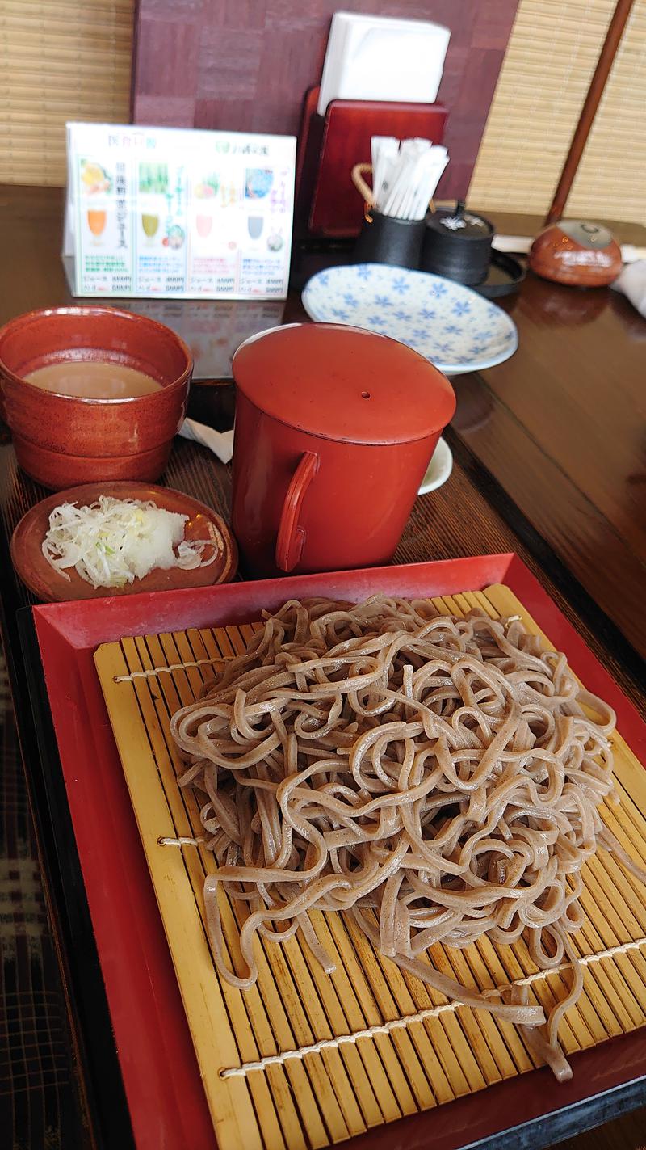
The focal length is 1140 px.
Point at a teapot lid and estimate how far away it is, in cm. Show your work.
Location: (344, 383)
Edge pixels: (233, 360), (454, 408)
Size in pixels = sqrt((454 - 233)^2 + (408 - 360)^2) = 226 px
True size ≈ 9.8 cm
Distance = focal length * true size / size in pixels = 1140 * 9.8 / 226 = 49.4 cm
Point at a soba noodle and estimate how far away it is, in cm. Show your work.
Location: (402, 791)
Edge pixels: (199, 701), (578, 870)
Size in pixels = sqrt((578 - 199)^2 + (870 - 701)^2) = 415 px
True size ≈ 15.8 cm
Distance = focal length * true size / size in pixels = 1140 * 15.8 / 415 = 43.4 cm
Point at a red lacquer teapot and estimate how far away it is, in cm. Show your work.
Location: (330, 445)
Edge pixels: (293, 570), (362, 330)
Size in pixels = sqrt((362 - 293)^2 + (570 - 330)^2) = 250 px
True size ≈ 10.8 cm
Distance = focal length * true size / size in pixels = 1140 * 10.8 / 250 = 49.2 cm
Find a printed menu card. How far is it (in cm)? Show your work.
Location: (178, 212)
Edge pixels: (65, 201), (291, 222)
Size in pixels = sqrt((291 - 65)^2 + (222 - 201)^2) = 227 px
True size ≈ 14.6 cm
Distance = focal length * true size / size in pixels = 1140 * 14.6 / 227 = 73.3 cm
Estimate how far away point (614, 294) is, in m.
0.916
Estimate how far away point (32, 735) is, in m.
0.459
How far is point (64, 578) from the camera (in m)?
0.503
